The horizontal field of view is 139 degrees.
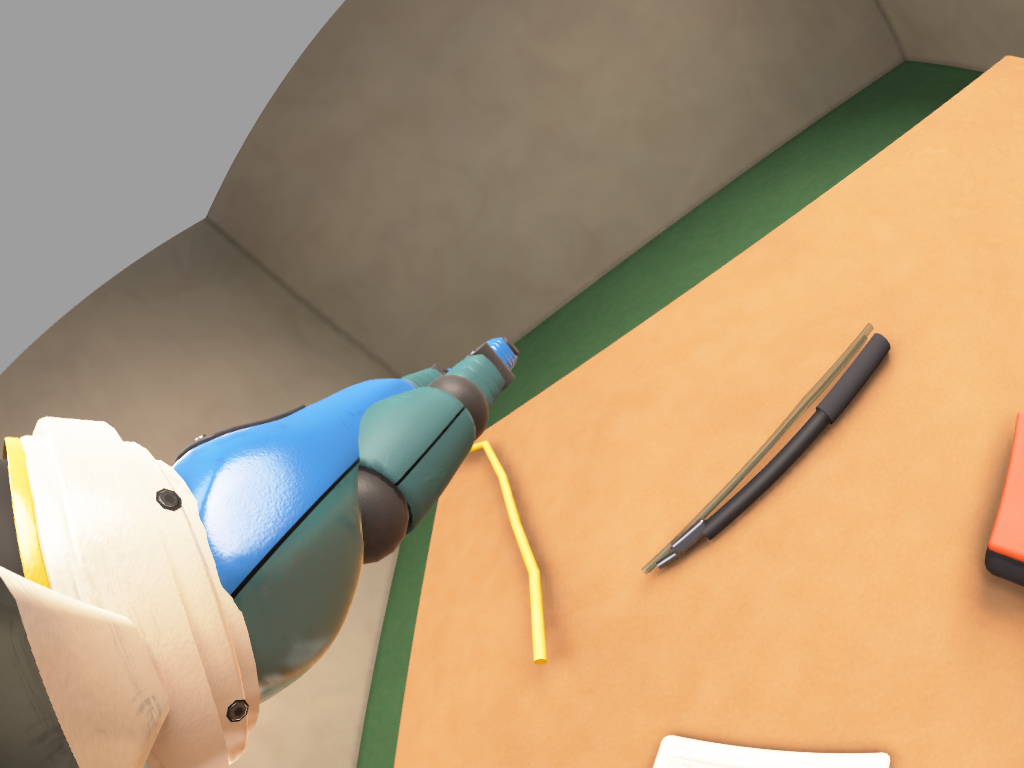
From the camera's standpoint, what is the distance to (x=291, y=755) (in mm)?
1194

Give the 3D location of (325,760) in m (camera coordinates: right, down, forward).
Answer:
(-0.875, 1.767, 1.284)

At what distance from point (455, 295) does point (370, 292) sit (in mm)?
622

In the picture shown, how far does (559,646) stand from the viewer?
18.14 inches

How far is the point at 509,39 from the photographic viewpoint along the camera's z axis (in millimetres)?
1804

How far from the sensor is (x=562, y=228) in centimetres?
252.6

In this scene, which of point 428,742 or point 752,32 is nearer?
point 428,742

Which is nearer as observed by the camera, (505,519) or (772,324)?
(772,324)

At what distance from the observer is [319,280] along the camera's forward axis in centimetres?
279.9

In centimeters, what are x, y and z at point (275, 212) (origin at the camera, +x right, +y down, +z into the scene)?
(-164.8, -119.5, 246.3)

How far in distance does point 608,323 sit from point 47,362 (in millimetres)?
3057

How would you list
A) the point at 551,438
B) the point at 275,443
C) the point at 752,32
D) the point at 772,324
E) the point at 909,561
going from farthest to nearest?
the point at 752,32 → the point at 551,438 → the point at 772,324 → the point at 909,561 → the point at 275,443

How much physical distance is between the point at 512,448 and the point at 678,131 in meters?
2.27

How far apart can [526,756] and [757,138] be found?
117.75 inches

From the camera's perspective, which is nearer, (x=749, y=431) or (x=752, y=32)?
(x=749, y=431)

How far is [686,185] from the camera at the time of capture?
2.28 metres

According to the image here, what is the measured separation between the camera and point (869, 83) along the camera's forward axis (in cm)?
158.3

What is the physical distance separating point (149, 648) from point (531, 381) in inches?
98.96

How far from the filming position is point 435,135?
2.18 m

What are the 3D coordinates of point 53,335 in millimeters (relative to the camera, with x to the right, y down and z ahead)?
(-2356, -249, 1235)

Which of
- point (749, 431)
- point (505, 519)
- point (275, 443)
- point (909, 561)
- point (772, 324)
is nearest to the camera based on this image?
point (275, 443)

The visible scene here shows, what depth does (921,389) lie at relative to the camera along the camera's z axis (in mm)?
300

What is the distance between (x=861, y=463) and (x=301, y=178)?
3017mm
